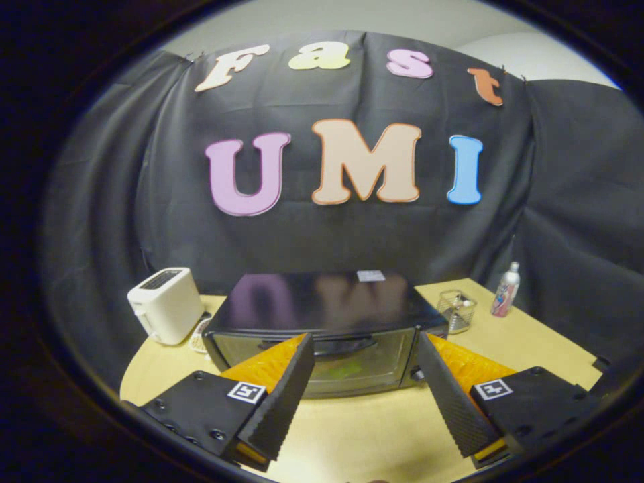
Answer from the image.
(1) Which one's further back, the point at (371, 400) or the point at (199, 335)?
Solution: The point at (199, 335)
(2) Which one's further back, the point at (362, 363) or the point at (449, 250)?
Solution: The point at (449, 250)
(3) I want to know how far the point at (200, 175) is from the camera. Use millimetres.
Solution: 654 mm
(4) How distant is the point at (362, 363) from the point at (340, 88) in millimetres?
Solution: 856 mm
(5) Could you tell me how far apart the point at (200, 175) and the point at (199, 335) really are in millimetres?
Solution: 571 mm
